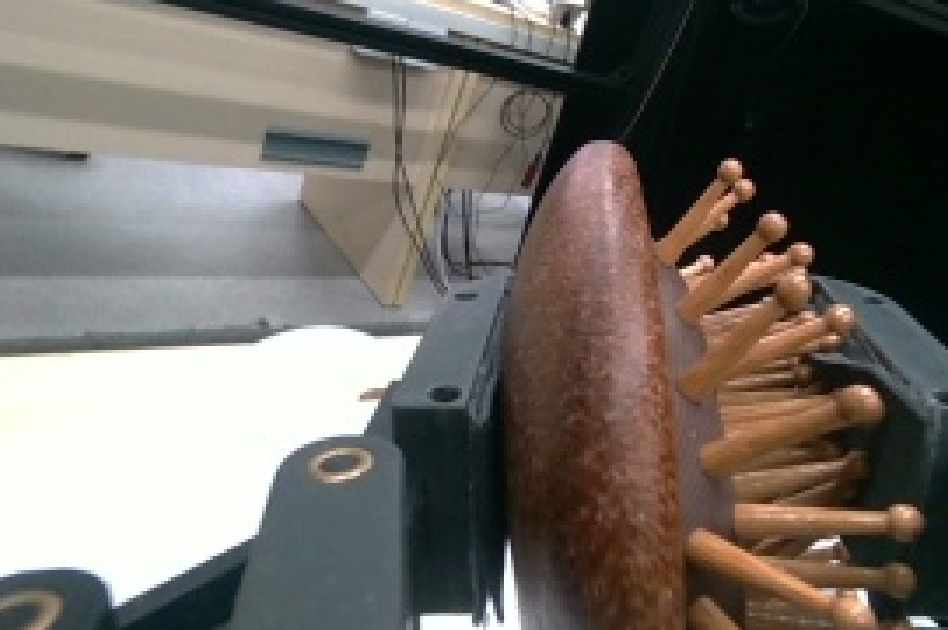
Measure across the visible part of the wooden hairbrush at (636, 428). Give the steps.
True size ≈ 4.2 cm
Opposite edges: (505, 428), (865, 428)
Apparent size = 865 - 505 = 360 px
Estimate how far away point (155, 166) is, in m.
1.966
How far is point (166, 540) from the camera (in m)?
0.344
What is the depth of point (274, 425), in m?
0.439
